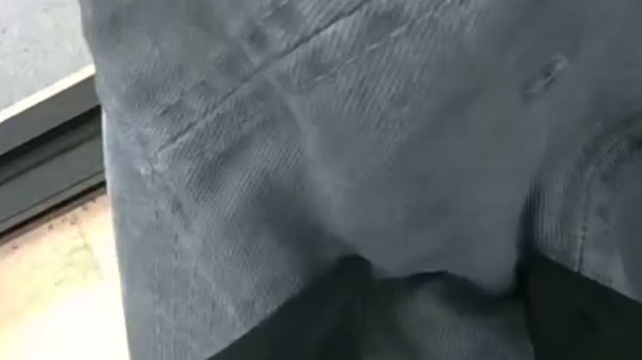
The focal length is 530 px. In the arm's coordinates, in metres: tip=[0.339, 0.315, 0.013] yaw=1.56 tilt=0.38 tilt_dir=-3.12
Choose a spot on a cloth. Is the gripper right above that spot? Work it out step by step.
Cloth: at (432, 92)
Where the gripper would land: (437, 272)
Offset right in the image: about -0.002 m
Offset up in the image: about 0.032 m
Image right, in the arm's axes = (cos(yaw), sin(yaw)) = (cos(1.56), sin(1.56)) = (0.011, 1.000)
Image up, in the arm's axes = (-sin(yaw), cos(yaw)) = (-1.000, 0.011)
Move = offset right * image right + offset up * image up = -0.002 * (0.011, 1.000) + 0.032 * (-1.000, 0.011) = (-0.032, -0.002) m
Goal = tip + move = (0.339, 0.315) + (-0.032, -0.002) = (0.307, 0.313) m
Distance to move = sqrt((-0.032)^2 + (-0.002)^2) = 0.032 m
Lined up (within 0.02 m)? 0.032 >= 0.02, so no
